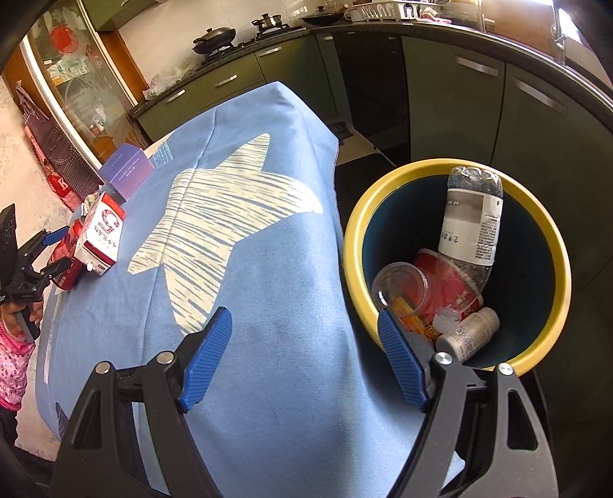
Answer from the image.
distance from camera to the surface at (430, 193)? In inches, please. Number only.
9.5

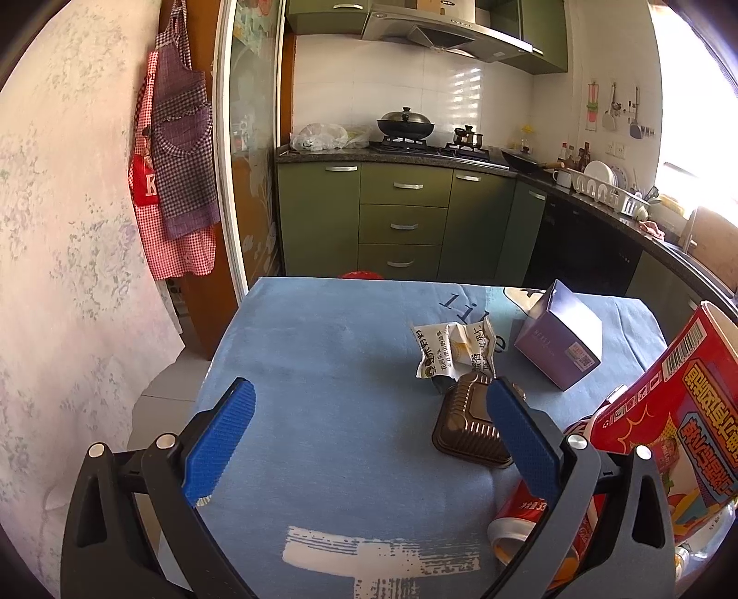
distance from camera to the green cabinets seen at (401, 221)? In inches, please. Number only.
55.8

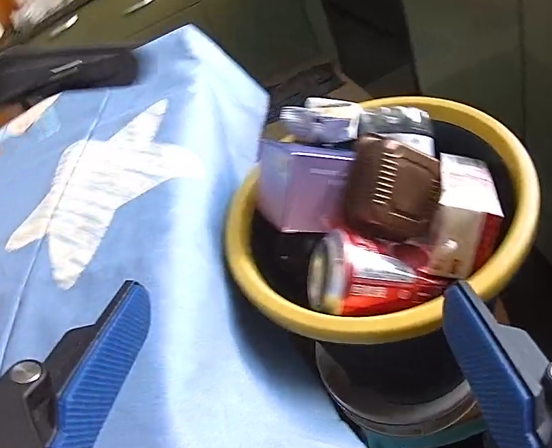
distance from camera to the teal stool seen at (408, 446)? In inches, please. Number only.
20.5

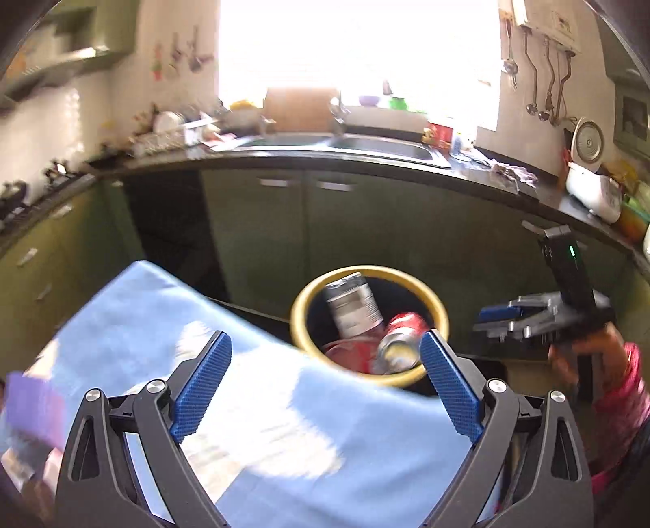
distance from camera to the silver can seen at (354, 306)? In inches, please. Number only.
15.5

